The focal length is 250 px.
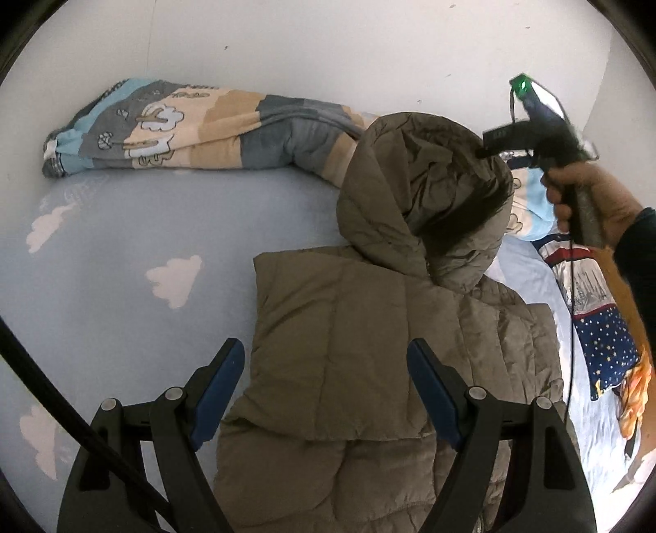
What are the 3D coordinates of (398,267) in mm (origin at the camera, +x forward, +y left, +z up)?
(347, -100, 9)

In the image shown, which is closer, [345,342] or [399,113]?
[345,342]

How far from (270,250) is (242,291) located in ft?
0.268

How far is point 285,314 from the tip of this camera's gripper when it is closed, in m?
0.090

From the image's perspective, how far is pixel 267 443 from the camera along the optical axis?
0.537 ft

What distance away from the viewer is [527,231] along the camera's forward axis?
518mm

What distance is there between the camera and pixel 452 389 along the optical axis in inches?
2.97

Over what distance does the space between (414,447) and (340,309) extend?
14.9cm

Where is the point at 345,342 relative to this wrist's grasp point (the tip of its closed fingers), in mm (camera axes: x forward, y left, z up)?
(71, -16, -20)

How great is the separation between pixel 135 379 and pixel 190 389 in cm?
20.0

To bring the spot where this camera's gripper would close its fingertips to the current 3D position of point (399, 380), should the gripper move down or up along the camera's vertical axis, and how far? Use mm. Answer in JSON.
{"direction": "down", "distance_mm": 50}

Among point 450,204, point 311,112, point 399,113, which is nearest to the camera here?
point 399,113

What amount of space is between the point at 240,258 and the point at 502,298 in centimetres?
43.8

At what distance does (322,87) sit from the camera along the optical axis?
70.6 centimetres

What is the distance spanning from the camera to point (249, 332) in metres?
0.261

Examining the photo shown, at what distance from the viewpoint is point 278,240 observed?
0.367 metres

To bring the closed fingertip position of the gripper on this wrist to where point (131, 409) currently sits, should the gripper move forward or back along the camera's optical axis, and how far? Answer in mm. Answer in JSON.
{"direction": "back", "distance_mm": 71}

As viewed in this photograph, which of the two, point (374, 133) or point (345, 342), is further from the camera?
point (374, 133)

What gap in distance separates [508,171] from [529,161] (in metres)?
0.042

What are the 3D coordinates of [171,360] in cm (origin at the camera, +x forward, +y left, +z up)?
(21.5, 16.0, -8.9)

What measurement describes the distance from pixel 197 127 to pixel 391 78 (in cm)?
67.6

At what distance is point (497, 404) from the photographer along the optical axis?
0.062 metres

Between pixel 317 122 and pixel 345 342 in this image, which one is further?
pixel 317 122

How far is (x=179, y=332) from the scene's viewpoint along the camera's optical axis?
23.8 centimetres

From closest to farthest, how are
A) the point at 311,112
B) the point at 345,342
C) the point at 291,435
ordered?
the point at 291,435, the point at 345,342, the point at 311,112

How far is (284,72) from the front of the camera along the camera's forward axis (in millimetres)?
657

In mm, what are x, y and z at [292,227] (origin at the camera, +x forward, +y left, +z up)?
(394, 54, 75)
